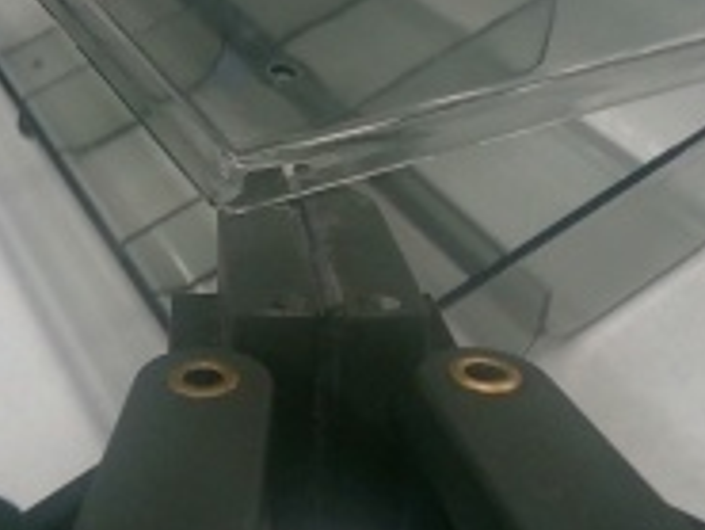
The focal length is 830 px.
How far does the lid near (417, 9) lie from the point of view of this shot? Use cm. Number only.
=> 23.1
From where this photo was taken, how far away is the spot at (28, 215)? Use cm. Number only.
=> 20.5
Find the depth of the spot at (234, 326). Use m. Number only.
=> 0.082
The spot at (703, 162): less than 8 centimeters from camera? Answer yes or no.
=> No
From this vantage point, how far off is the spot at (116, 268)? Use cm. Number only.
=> 19.3
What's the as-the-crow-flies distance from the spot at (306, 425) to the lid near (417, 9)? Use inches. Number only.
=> 6.8
